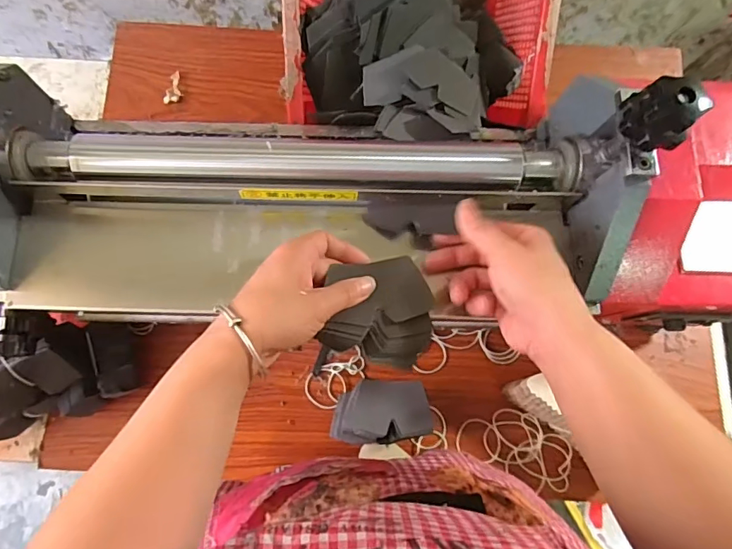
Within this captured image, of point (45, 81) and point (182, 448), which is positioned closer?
point (182, 448)

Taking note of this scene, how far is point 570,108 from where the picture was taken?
45.2cm

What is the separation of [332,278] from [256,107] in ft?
1.193

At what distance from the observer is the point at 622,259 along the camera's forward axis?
414mm

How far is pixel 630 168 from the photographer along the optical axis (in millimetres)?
369

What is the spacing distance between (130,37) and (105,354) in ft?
1.432

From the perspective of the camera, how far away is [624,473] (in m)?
0.311

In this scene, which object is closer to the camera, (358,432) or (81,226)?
(81,226)

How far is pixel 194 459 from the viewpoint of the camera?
0.285m

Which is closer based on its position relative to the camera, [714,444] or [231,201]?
[714,444]

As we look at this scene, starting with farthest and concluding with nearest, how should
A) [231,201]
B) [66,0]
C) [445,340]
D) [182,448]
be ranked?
[66,0] → [445,340] → [231,201] → [182,448]

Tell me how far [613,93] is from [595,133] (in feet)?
0.107

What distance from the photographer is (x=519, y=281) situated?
0.343 meters

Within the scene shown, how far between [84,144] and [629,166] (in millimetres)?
433

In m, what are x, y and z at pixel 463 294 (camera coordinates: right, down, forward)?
(0.074, 0.015, 0.383)

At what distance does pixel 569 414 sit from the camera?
33.7 cm

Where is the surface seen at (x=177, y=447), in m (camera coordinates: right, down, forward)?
(-0.113, 0.103, 0.280)

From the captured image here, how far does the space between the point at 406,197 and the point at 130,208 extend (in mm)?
251

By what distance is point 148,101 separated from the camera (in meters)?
0.625

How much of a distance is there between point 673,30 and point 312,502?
994 millimetres

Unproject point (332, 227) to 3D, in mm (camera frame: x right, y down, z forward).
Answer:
(-32, -43, 435)

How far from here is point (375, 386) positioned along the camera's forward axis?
519 millimetres

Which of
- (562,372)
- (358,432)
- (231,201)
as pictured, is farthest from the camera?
(358,432)
